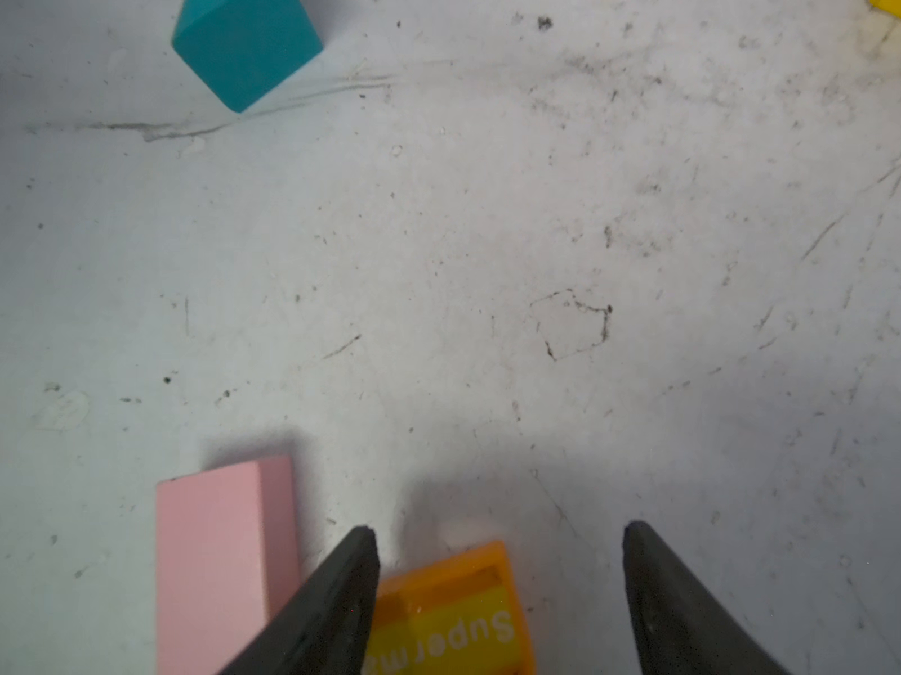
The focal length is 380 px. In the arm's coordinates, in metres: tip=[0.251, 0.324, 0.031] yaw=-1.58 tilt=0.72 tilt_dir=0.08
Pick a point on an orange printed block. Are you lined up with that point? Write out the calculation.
Orange printed block: pixel (449, 613)
Where the gripper would land if lowered vertically: (497, 529)
Offset right in the image ≈ -0.010 m
Offset up in the image ≈ -0.014 m
Image right, in the arm's axes = (cos(yaw), sin(yaw)) = (cos(-1.58), sin(-1.58)) = (-0.009, -1.000)
Image up, in the arm's axes = (-sin(yaw), cos(yaw)) = (1.000, -0.009)
Move = offset right * image right + offset up * image up = -0.010 * (-0.009, -1.000) + (-0.014) * (1.000, -0.009) = (-0.014, 0.010) m
New position = tip + move = (0.251, 0.324) + (-0.014, 0.010) = (0.237, 0.334) m
Distance to move = sqrt((-0.014)^2 + 0.010^2) = 0.017 m
Lined up (within 0.02 m)? 0.017 < 0.02, so yes
